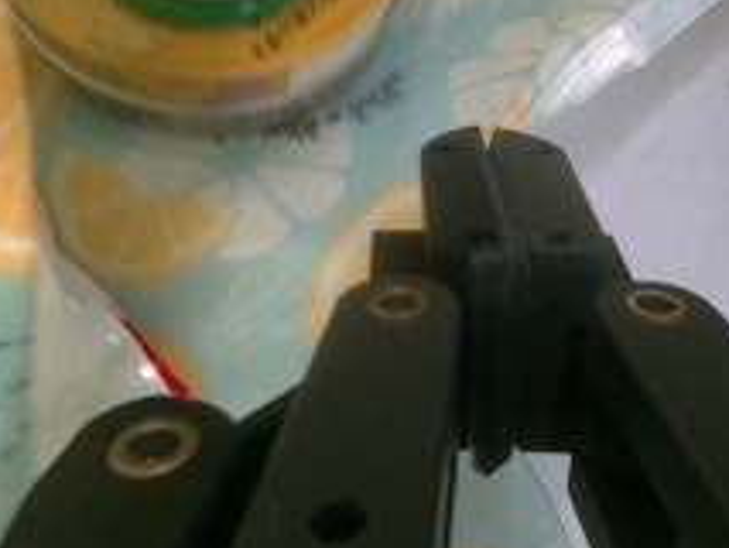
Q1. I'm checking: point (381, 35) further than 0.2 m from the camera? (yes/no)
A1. No.

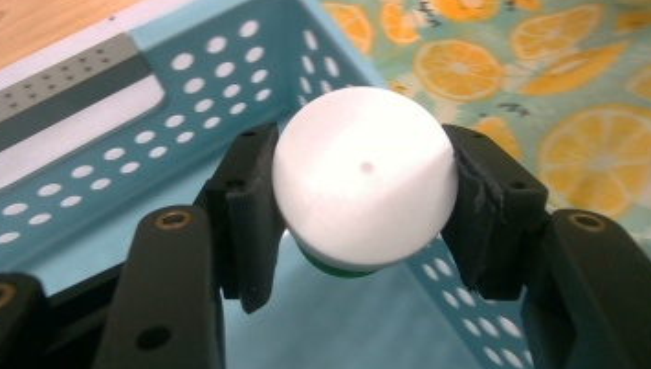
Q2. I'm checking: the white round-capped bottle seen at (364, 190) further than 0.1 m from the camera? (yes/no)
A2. No.

